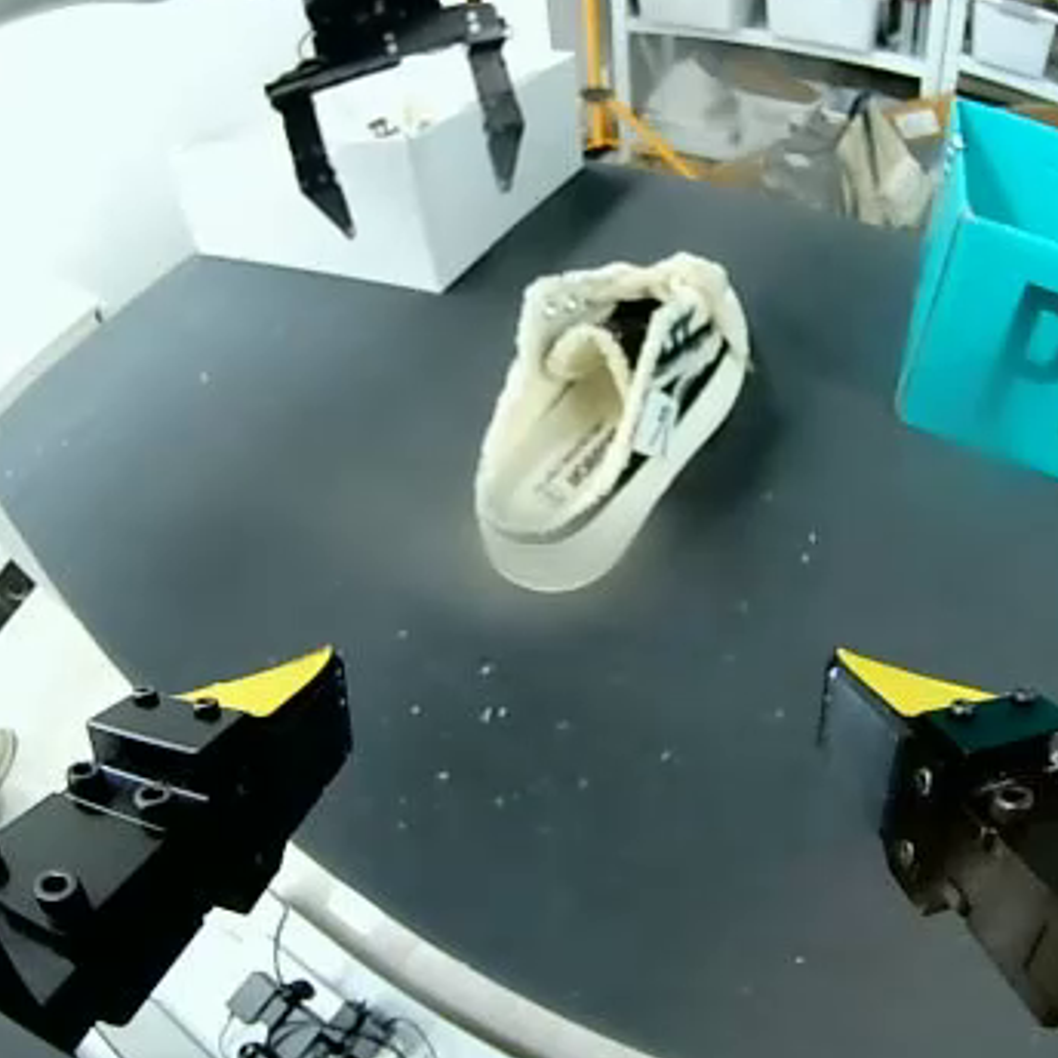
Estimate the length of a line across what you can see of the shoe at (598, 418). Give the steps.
Actual size: about 11.2 cm
Endpoints: (501, 390), (699, 447)
Apparent size = sqrt((699 - 501)^2 + (447 - 390)^2) = 206 px
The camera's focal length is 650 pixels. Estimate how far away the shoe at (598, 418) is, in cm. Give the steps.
Distance = focal length * actual size / apparent size = 650 * 11.2 / 206 = 35.3 cm
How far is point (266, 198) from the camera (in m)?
0.539
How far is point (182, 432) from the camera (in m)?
0.436
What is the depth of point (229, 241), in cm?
61.3
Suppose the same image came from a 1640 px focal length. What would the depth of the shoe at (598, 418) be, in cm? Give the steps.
Distance = focal length * actual size / apparent size = 1640 * 11.2 / 206 = 89.2 cm
